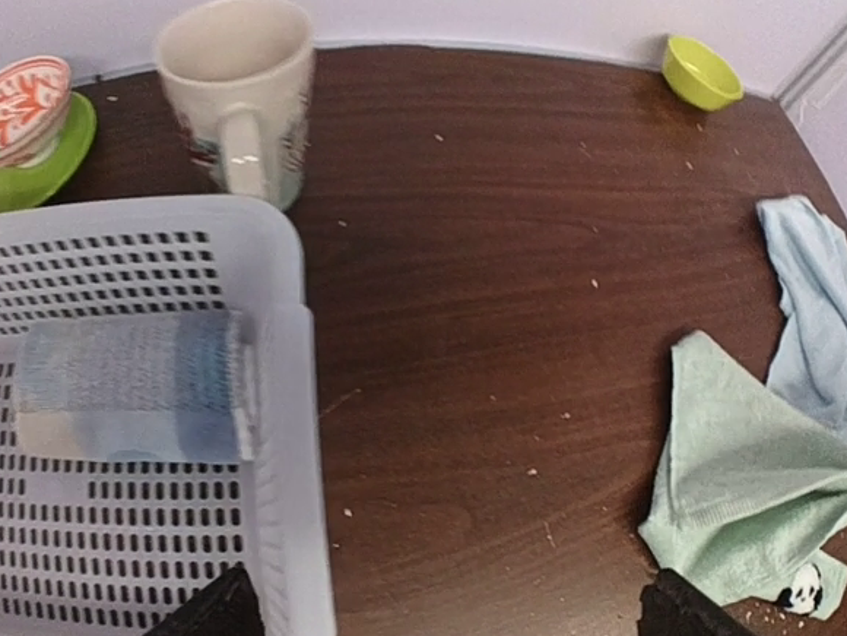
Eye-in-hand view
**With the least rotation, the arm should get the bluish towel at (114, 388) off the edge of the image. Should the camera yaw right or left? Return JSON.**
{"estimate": "right"}

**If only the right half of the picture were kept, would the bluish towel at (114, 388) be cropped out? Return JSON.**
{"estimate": "yes"}

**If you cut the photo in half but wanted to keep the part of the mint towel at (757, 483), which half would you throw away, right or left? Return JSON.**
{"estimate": "left"}

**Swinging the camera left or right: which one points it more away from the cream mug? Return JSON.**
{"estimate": "right"}

